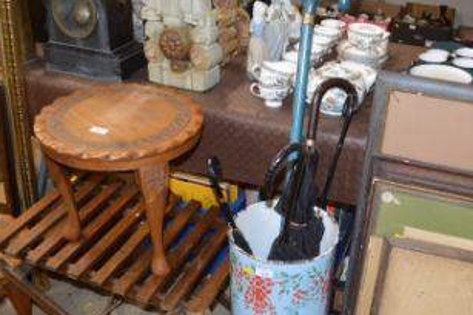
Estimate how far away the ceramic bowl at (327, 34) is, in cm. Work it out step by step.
Edges: (313, 33), (341, 37)
Physical size ≈ 10.8 cm
Apparent size = √((341 - 313)² + (37 - 33)²) = 28 px
Focal length ≈ 610 px
Depth = focal length × physical size / apparent size = 610 × 10.8 / 28 = 235.3 cm
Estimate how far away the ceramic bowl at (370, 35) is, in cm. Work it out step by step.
Edges: (346, 35), (389, 35)
Physical size ≈ 15.6 cm
Apparent size = 389 - 346 = 43 px
Depth = focal length × physical size / apparent size = 610 × 15.6 / 43 = 221.3 cm
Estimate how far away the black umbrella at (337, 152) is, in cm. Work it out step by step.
Edges: (352, 83), (317, 202)
Physical size ≈ 35.6 cm
Apparent size = √((352 - 317)² + (202 - 83)²) = 124 px
Depth = focal length × physical size / apparent size = 610 × 35.6 / 124 = 175.1 cm
